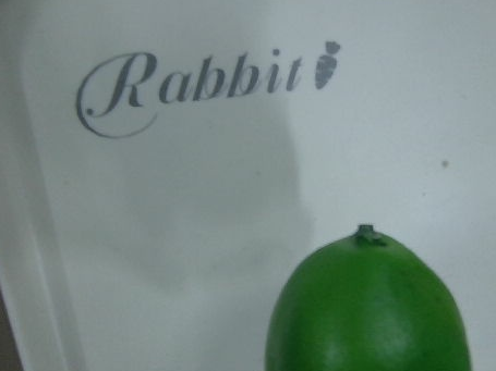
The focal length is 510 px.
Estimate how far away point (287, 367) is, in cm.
11.6
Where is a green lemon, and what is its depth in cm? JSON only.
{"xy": [364, 317], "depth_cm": 11.3}
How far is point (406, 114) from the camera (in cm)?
19.2
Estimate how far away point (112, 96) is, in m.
0.17
